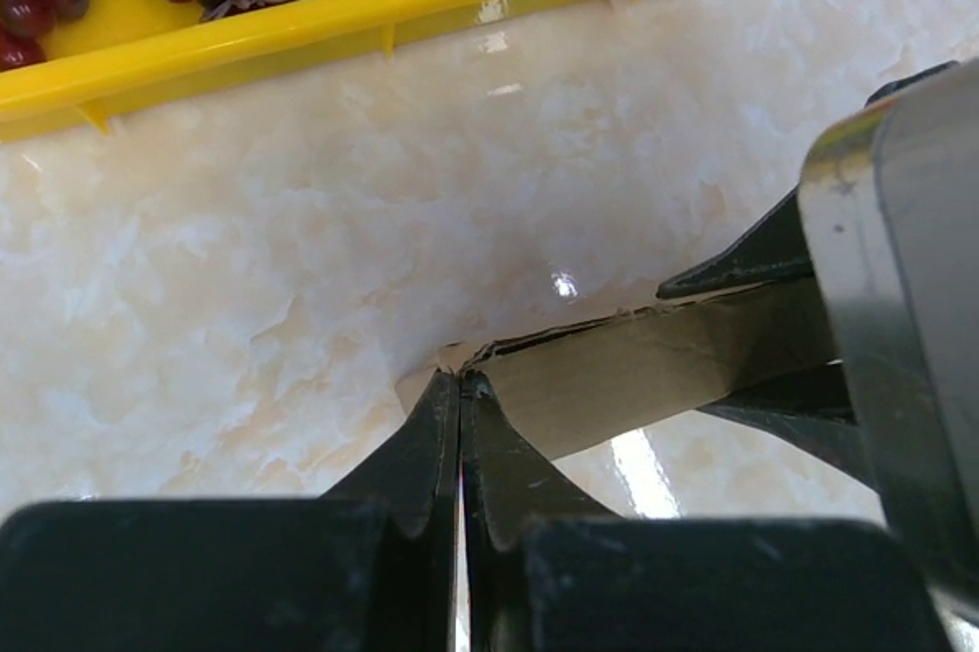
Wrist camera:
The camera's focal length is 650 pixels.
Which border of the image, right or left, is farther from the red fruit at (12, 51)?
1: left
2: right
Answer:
2
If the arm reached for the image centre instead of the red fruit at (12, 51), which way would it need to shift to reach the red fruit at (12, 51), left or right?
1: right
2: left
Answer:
2
